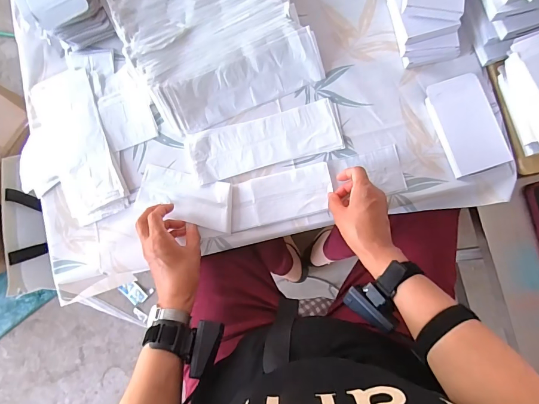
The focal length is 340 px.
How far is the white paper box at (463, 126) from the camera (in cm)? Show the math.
Endpoints: (447, 79), (485, 170)
Real span ~ 15.9 cm
Apparent span = sqrt((485 - 447)**2 + (170 - 79)**2) = 99 px
Distance = focal length * real span / apparent span = 340 * 15.9 / 99 = 54.6 cm
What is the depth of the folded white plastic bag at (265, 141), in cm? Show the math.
Endpoints: (191, 163), (338, 123)
Real span ~ 25.4 cm
Apparent span = sqrt((338 - 191)**2 + (163 - 123)**2) = 152 px
Distance = focal length * real span / apparent span = 340 * 25.4 / 152 = 56.8 cm
